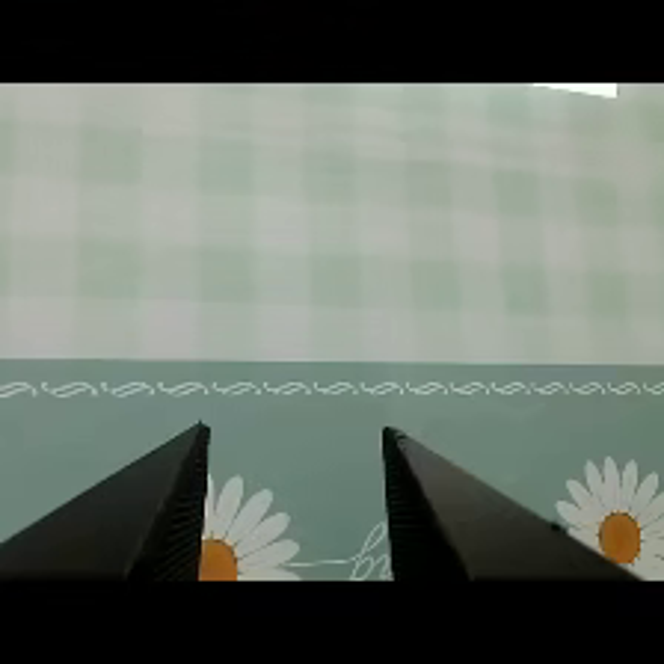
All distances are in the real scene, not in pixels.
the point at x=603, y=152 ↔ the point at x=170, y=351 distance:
40 centimeters
